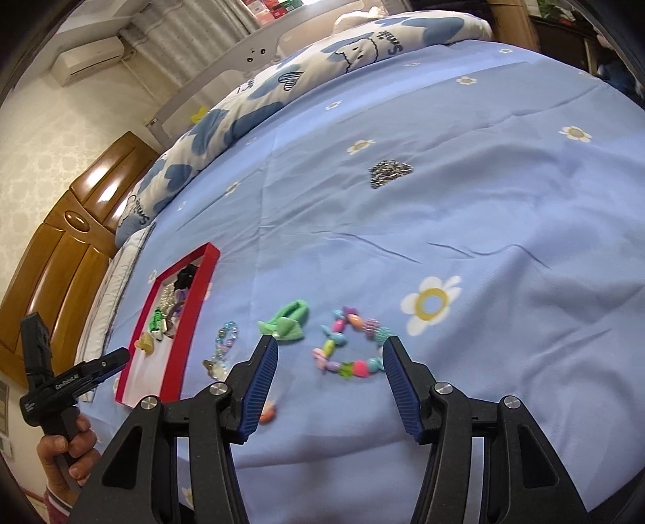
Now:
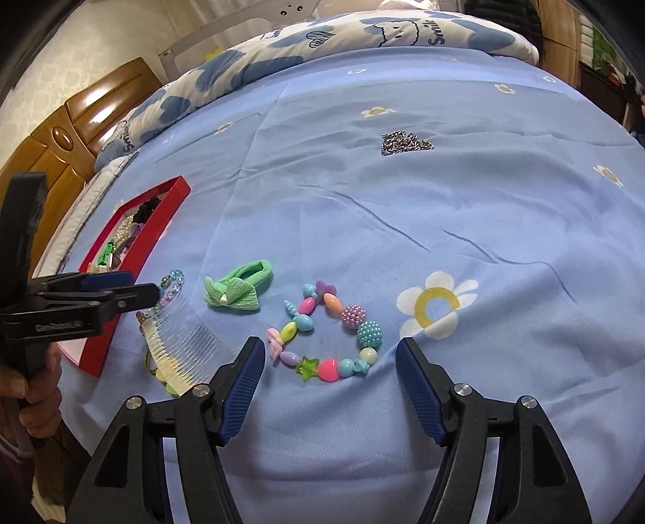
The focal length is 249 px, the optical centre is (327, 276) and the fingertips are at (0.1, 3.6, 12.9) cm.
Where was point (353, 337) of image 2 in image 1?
[374, 342]
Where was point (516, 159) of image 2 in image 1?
[484, 156]
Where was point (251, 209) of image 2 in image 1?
[279, 260]
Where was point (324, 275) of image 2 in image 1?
[346, 301]
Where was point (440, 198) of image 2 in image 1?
[423, 215]
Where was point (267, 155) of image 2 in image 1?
[279, 210]
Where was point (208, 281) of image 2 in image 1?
[261, 324]
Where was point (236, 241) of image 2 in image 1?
[274, 289]
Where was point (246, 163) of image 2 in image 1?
[263, 221]
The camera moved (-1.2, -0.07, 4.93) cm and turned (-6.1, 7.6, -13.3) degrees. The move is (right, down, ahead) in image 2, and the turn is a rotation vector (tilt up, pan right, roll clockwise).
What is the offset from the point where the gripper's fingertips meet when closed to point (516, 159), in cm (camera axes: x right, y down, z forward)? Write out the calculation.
Match in image 1: (484, 156)
Lens distortion: too large to triangulate
Depth ≈ 16.3 cm
Right of the camera ≈ 17.7 cm
Down from the camera ≈ -11.0 cm
From the fingertips = (right, down, depth) − fingertips = (17.7, -11.0, 16.3) − (0.1, 3.6, 12.9) = (17.6, -14.6, 3.4) cm
Between the fingers? no
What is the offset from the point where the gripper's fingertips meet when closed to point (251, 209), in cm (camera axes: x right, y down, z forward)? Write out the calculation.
Match in image 1: (279, 260)
Lens distortion: small
Corrected for the turn = (279, 260) rotated by (6.1, -7.6, 13.3) degrees = (251, 217)
Disparity in y = 217 − 209 = 8 px, too small to triangulate
Depth ≈ 22.8 cm
Right of the camera ≈ -7.4 cm
Down from the camera ≈ -6.6 cm
From the fingertips = (right, down, depth) − fingertips = (-7.4, -6.6, 22.8) − (0.1, 3.6, 12.9) = (-7.5, -10.2, 9.9) cm
Between the fingers? no
